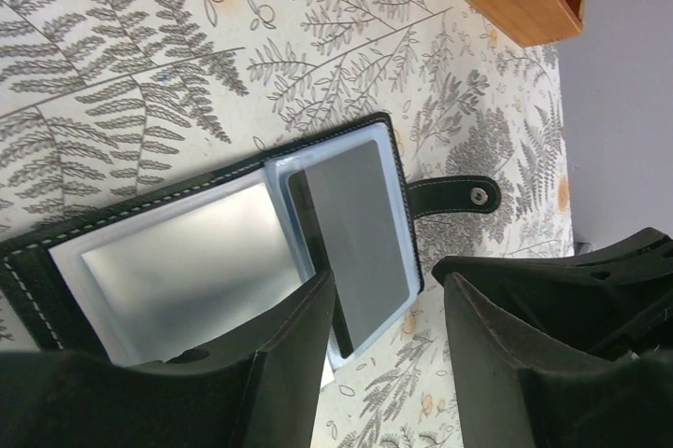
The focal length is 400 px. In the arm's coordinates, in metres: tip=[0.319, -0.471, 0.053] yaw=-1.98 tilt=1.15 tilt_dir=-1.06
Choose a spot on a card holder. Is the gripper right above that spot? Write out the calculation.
Card holder: pixel (133, 280)
Spot straight below the gripper: (311, 267)
Offset right in the picture ≈ -0.071 m
Offset up in the picture ≈ 0.005 m (measured in the arm's xy plane; from this camera angle, the point appears below the landing spot)
Picture right, in the arm's axes = (cos(yaw), sin(yaw)) = (cos(-1.98), sin(-1.98)) = (-0.398, -0.917)
Picture up, in the arm's axes = (-sin(yaw), cos(yaw)) = (0.917, -0.398)
Move = offset right * picture right + offset up * picture up = -0.071 * (-0.398, -0.917) + 0.005 * (0.917, -0.398) = (0.033, 0.063) m
Target = tip + move = (0.319, -0.471) + (0.033, 0.063) = (0.352, -0.408) m
Distance to move = sqrt(0.033^2 + 0.063^2) = 0.071 m
Lined up (within 0.02 m)? 0.071 >= 0.02, so no
